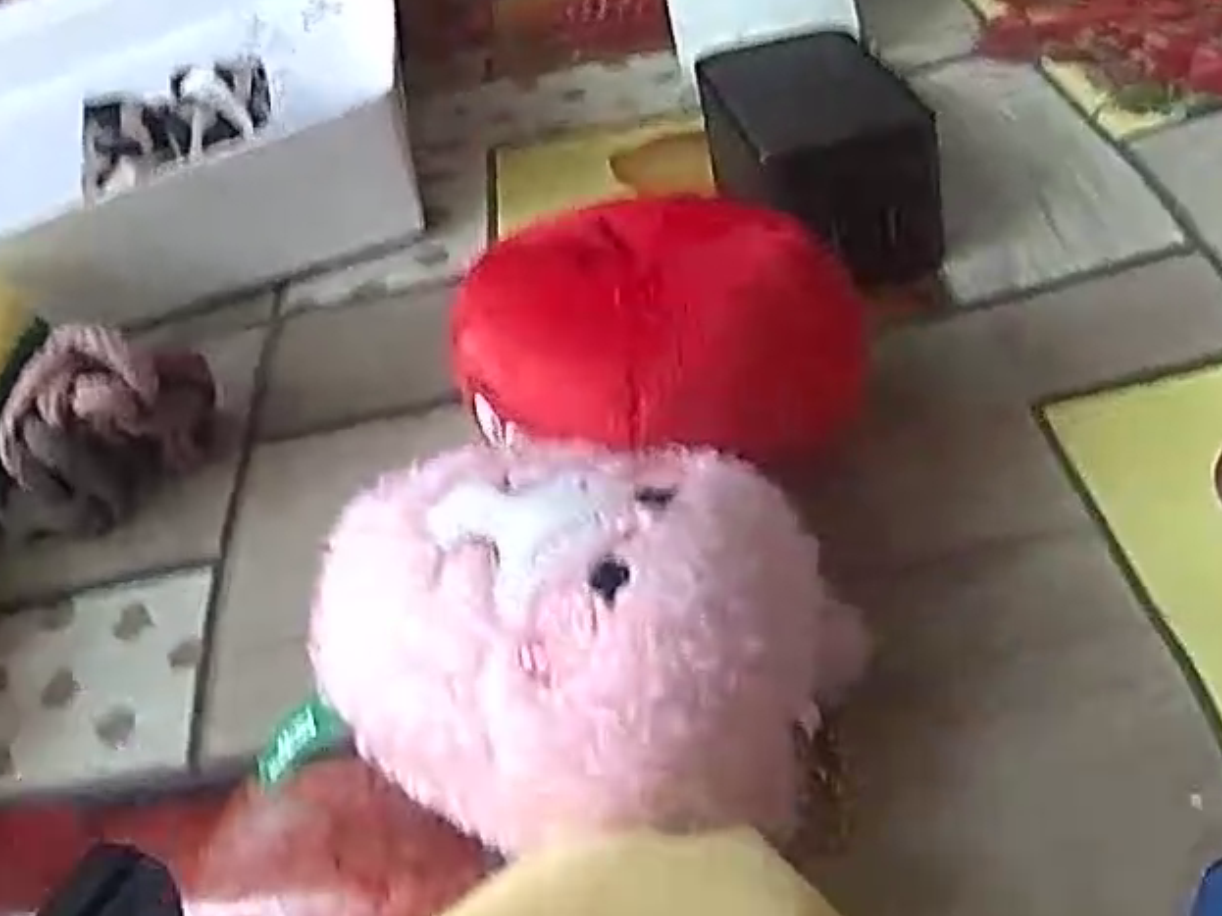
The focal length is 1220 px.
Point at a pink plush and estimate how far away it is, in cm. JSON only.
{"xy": [554, 640], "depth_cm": 14.3}
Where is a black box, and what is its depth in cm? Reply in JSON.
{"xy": [814, 126], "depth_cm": 24.0}
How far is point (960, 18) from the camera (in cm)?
35.2
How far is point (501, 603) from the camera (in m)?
0.15
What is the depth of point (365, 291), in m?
0.29
